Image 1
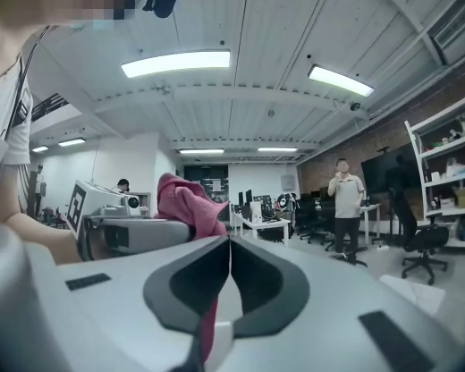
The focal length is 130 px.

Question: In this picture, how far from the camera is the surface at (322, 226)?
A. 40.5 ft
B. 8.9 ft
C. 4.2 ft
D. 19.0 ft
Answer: B.

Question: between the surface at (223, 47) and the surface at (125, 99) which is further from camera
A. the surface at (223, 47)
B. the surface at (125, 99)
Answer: B.

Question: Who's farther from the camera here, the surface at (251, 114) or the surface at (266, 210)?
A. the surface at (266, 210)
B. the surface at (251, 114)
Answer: B.

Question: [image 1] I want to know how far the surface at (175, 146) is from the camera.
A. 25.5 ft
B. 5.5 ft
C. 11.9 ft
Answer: C.

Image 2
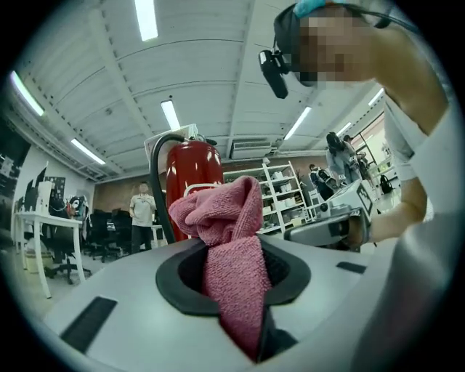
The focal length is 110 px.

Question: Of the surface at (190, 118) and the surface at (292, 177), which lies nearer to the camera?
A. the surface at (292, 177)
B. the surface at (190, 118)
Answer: B.

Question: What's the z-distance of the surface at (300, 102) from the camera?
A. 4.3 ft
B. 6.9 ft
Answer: B.

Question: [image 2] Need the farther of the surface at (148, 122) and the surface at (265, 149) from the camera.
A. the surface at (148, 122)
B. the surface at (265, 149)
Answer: B.

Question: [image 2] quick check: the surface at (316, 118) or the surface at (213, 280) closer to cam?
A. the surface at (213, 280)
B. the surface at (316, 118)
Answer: A.

